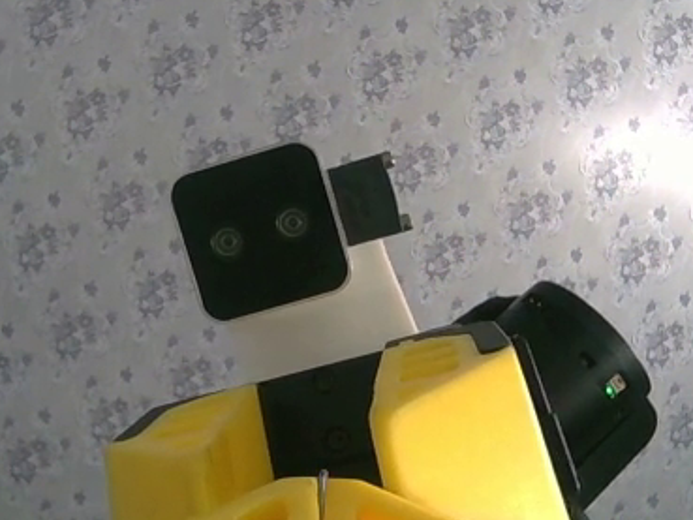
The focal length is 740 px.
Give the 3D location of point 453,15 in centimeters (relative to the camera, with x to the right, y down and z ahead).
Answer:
(9.5, -21.7, 65.7)

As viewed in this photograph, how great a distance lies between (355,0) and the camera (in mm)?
648

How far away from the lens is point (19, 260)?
2.147 feet

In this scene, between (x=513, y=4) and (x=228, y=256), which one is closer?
(x=228, y=256)

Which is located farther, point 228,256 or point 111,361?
point 111,361

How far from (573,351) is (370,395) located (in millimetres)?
95

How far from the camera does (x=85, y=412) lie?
26.77 inches

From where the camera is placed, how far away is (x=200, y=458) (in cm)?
11.2

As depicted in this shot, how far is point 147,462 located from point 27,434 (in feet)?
2.082

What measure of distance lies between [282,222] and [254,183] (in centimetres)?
1.3

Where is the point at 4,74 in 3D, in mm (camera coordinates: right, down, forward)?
(-302, -164, 630)

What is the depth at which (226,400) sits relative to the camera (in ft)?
0.528

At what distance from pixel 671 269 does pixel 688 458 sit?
7.52 inches

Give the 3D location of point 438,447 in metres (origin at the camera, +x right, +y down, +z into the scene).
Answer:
(0.014, 0.028, 0.111)

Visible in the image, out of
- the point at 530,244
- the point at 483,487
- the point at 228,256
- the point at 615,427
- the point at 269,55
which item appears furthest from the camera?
the point at 530,244

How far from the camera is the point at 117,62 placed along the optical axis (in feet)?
2.093

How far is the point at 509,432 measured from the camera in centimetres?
12.2

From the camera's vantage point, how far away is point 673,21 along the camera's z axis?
2.214 ft

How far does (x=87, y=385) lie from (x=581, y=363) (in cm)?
54.0

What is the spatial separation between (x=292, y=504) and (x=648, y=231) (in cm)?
68.7

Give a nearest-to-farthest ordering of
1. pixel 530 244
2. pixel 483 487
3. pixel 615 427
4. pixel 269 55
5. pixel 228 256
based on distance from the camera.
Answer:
pixel 483 487, pixel 228 256, pixel 615 427, pixel 269 55, pixel 530 244

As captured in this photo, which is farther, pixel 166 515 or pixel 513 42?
pixel 513 42

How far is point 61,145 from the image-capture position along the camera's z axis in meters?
0.644
